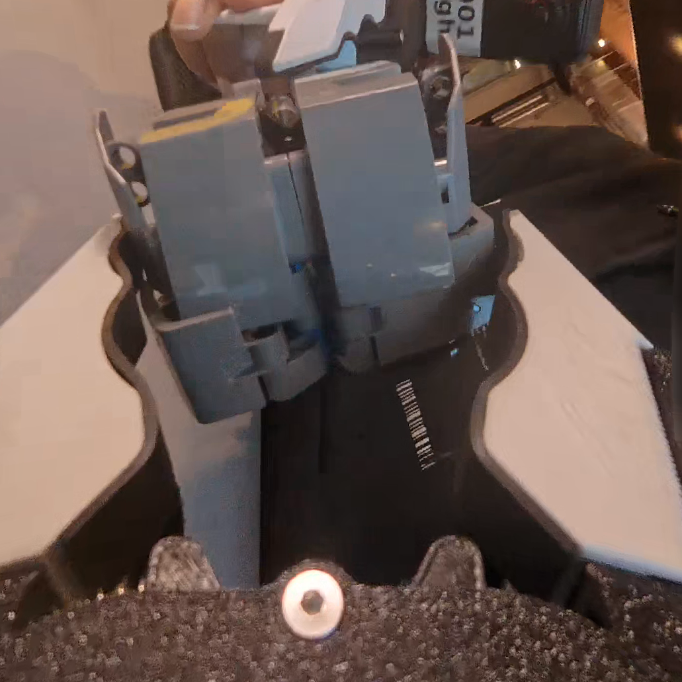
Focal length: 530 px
Find the depth of the grey brick assembly at (291, 243).
11.1 centimetres.

How far does the spot at (8, 142) lie from the point of view of this shot?
22.0 centimetres.

Is the spot at (413, 212) farther from the camera than the spot at (574, 40), or is it the other way around?
The spot at (574, 40).

What's the camera depth reading for the spot at (543, 176)?
38.9 centimetres.

depth from camera for the spot at (581, 389)
8.4 centimetres.

Give me the range from the camera to the spot at (240, 212).
10.5 centimetres.

